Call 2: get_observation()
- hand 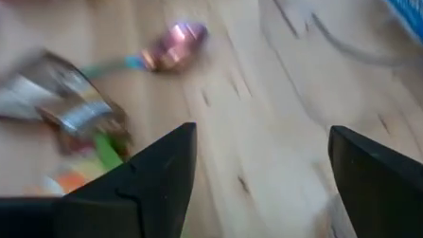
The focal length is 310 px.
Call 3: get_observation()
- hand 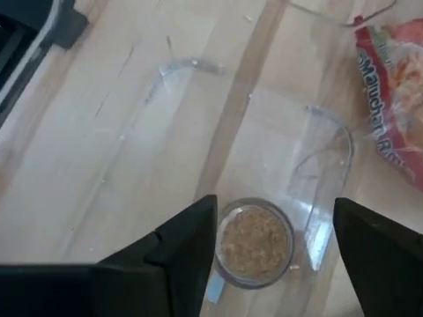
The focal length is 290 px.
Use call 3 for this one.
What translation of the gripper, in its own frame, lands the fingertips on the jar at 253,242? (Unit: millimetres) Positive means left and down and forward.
+9, +55, +52
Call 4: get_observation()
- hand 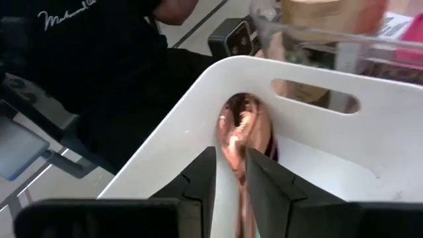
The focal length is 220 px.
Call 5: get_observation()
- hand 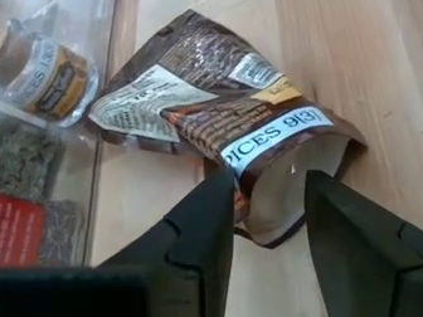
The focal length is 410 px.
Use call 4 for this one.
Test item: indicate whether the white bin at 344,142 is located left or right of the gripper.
right
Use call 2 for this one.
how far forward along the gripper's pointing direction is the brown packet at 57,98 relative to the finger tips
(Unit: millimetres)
121
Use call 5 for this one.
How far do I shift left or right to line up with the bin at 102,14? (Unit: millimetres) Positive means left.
+94
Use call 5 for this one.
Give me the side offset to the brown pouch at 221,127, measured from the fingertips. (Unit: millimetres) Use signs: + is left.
+14
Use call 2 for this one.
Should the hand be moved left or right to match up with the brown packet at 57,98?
left
